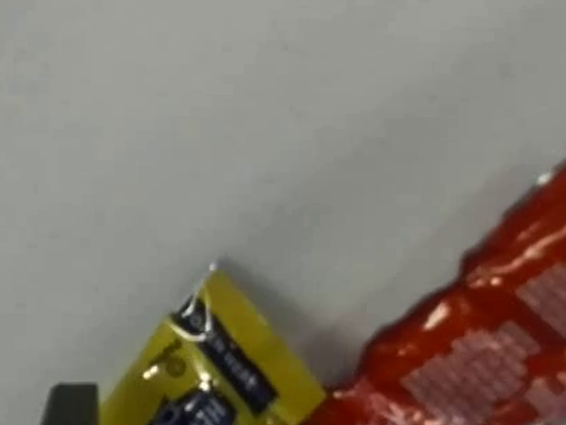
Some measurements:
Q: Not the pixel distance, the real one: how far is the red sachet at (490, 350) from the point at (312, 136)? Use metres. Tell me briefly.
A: Just about 0.043 m.
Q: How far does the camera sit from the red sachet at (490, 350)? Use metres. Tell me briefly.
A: Its depth is about 0.157 m.
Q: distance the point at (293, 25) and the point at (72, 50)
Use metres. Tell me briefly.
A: About 0.034 m apart.
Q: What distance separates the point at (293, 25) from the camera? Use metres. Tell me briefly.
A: About 0.152 m from the camera.
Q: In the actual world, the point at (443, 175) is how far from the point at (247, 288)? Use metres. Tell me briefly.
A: Just about 0.036 m.
